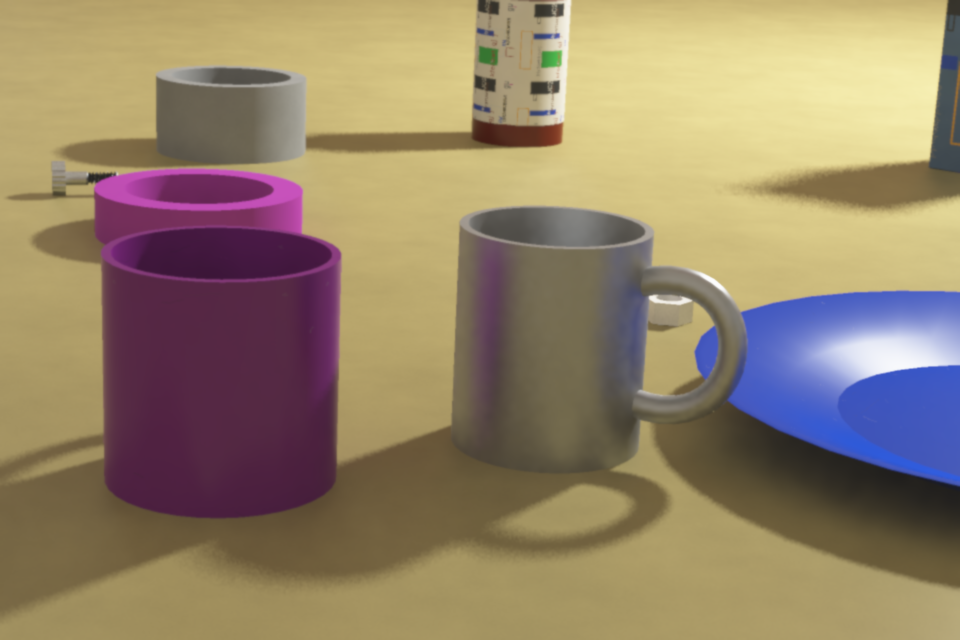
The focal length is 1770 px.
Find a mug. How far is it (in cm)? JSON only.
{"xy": [570, 339], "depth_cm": 58.6}
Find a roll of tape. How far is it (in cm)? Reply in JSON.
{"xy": [194, 188], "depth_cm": 94.5}
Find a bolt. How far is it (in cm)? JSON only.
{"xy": [73, 178], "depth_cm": 98.5}
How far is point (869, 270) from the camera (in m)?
0.901
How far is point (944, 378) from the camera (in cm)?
71.1
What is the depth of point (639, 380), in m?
0.611
